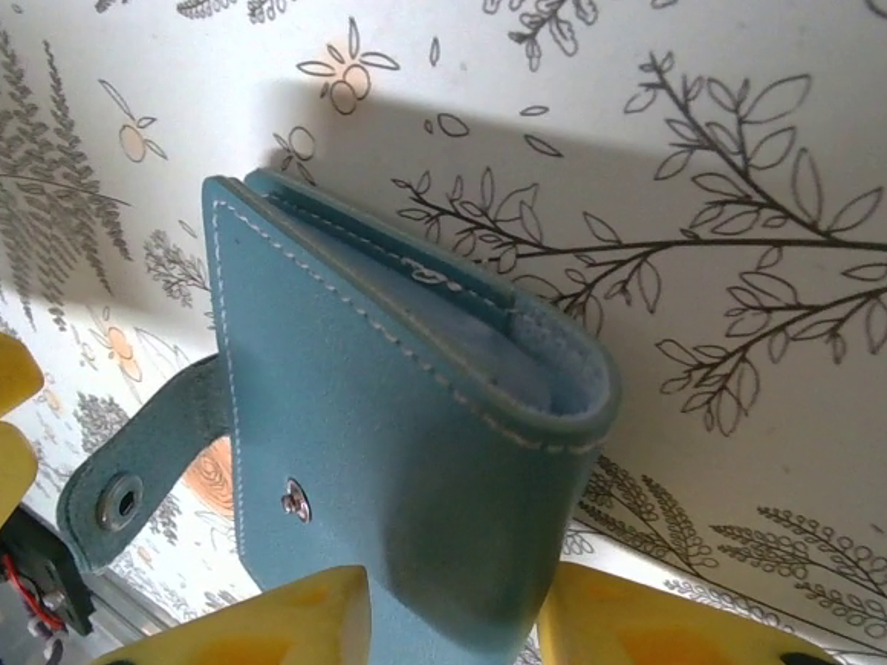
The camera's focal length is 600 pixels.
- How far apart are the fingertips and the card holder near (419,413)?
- 3.4 cm.
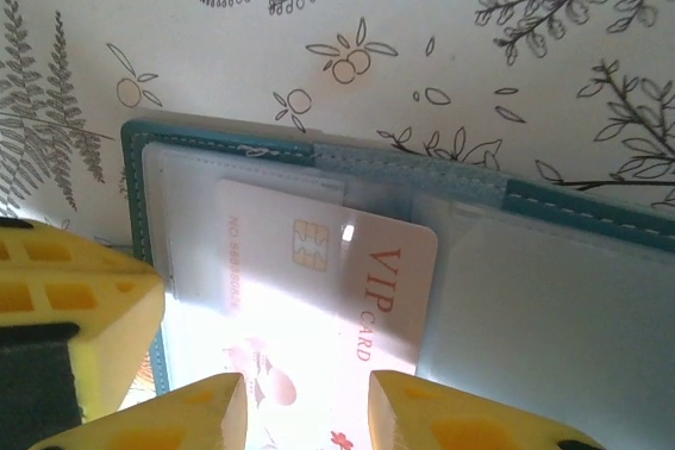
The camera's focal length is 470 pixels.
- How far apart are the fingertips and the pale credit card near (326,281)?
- 2.5 cm.
